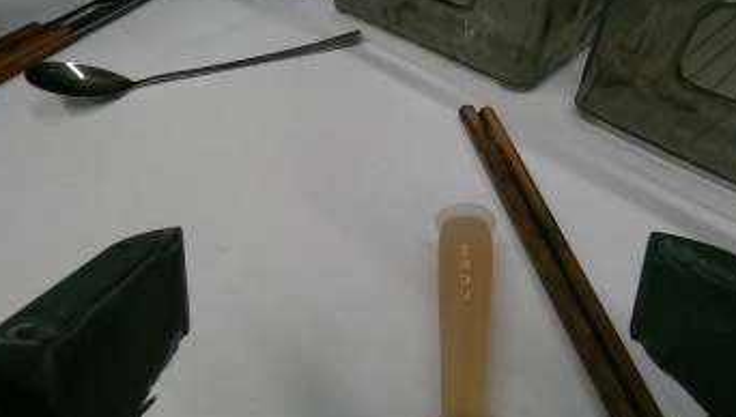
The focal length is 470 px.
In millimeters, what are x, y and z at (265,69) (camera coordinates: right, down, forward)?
(-58, -78, 261)

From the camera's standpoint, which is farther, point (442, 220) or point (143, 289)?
point (442, 220)

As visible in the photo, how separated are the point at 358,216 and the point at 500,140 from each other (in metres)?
0.07

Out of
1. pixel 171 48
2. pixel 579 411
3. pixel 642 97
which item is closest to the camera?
pixel 579 411

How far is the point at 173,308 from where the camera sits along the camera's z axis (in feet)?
0.27

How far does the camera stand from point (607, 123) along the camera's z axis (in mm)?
201

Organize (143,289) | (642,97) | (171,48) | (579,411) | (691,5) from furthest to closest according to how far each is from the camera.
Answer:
1. (171,48)
2. (642,97)
3. (691,5)
4. (579,411)
5. (143,289)

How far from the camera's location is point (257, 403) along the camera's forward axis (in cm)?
13.9

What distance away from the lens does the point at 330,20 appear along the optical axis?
0.29 m

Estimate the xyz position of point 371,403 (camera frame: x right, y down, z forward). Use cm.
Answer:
(0.1, 5.7, 13.6)

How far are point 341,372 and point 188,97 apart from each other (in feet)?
0.58

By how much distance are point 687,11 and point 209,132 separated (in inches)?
7.87

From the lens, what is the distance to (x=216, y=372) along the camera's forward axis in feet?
0.48

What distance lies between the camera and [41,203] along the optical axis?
0.679 ft

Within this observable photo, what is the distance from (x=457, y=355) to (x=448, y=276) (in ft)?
0.08

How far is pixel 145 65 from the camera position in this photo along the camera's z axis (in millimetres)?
279

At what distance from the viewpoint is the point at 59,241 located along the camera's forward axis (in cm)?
19.0

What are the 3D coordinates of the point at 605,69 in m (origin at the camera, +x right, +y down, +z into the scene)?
(0.095, -0.056, 0.188)

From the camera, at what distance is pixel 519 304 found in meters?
0.15

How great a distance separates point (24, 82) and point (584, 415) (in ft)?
1.10

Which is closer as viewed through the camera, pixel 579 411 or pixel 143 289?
pixel 143 289

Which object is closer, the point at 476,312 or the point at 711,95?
the point at 476,312

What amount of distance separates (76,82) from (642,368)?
0.932ft
